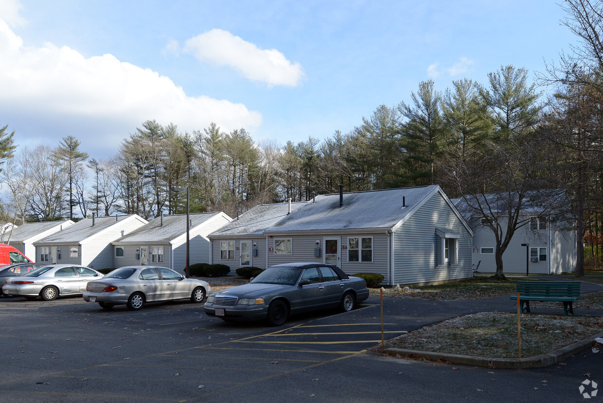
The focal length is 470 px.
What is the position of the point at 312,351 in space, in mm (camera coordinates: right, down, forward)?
(218, 2846, 8875)

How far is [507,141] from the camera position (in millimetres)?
37812

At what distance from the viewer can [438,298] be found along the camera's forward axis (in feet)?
57.8

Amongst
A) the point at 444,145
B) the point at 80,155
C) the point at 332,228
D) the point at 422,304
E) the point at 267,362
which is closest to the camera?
the point at 267,362

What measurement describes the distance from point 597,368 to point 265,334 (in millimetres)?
6450

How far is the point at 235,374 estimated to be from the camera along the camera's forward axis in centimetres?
720

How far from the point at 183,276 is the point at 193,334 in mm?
6317

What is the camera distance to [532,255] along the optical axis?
35.3m

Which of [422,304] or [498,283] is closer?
[422,304]

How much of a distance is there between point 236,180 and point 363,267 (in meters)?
32.5

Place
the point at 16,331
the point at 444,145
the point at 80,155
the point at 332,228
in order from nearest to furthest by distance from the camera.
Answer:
the point at 16,331, the point at 332,228, the point at 444,145, the point at 80,155

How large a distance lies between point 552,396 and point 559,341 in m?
3.24

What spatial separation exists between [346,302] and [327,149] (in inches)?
1629

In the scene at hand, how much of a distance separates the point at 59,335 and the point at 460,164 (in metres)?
23.2

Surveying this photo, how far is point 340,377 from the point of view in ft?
23.0

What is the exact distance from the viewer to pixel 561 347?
8375 millimetres

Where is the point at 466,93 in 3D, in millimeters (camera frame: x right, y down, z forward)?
(15446, -10107, 43750)

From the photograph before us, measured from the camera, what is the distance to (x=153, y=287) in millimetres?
15828

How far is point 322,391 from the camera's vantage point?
248 inches

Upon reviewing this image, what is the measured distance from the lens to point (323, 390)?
636 cm

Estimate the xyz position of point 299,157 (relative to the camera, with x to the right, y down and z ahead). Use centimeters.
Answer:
(-21, -527, 5644)

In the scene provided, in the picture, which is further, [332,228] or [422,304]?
[332,228]

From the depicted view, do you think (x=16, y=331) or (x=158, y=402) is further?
(x=16, y=331)
